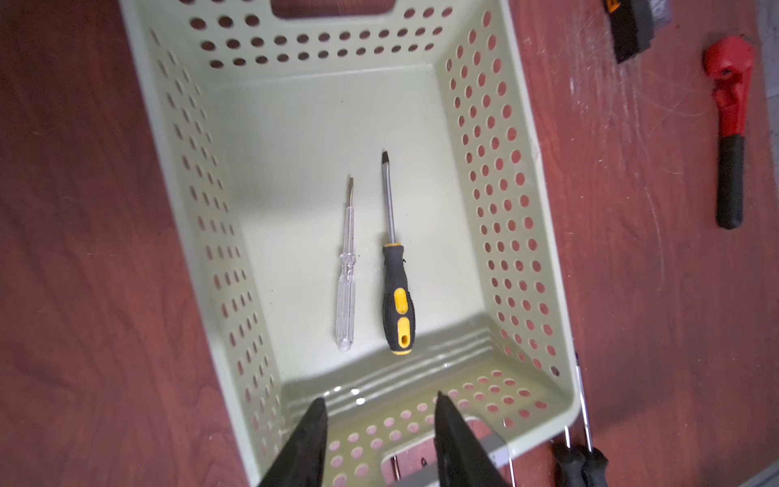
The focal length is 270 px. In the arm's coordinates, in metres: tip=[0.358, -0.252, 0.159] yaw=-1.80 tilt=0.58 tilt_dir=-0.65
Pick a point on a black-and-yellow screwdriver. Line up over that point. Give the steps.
Black-and-yellow screwdriver: pixel (397, 296)
Going straight down, the gripper lands at: (343, 321)
Error right in the picture ≈ 0.040 m
Error up in the picture ≈ 0.021 m
Picture right, in the arm's axes = (cos(yaw), sin(yaw)) = (cos(-1.80), sin(-1.80)) = (-0.227, -0.974)
Picture up, in the arm's axes = (-sin(yaw), cos(yaw)) = (0.974, -0.227)
Move = error right * picture right + error up * picture up = 0.040 * (-0.227, -0.974) + 0.021 * (0.974, -0.227) = (0.011, -0.044) m
Goal = tip + move = (0.358, -0.252) + (0.011, -0.044) = (0.369, -0.296) m
Distance to move = sqrt(0.011^2 + (-0.044)^2) = 0.045 m
Already lined up (within 0.02 m)? 0.045 >= 0.02, so no
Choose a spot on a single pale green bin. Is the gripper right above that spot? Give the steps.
Single pale green bin: pixel (497, 168)
Going straight down, the gripper lands at: (343, 321)
Error right in the picture ≈ 0.110 m
Error up in the picture ≈ 0.112 m
Picture right, in the arm's axes = (cos(yaw), sin(yaw)) = (cos(-1.80), sin(-1.80)) = (-0.227, -0.974)
Picture up, in the arm's axes = (-sin(yaw), cos(yaw)) = (0.974, -0.227)
Move = error right * picture right + error up * picture up = 0.110 * (-0.227, -0.974) + 0.112 * (0.974, -0.227) = (0.084, -0.133) m
Goal = tip + move = (0.358, -0.252) + (0.084, -0.133) = (0.442, -0.385) m
Distance to move = sqrt(0.084^2 + (-0.133)^2) = 0.157 m
Lined up (within 0.02 m)? 0.157 >= 0.02, so no
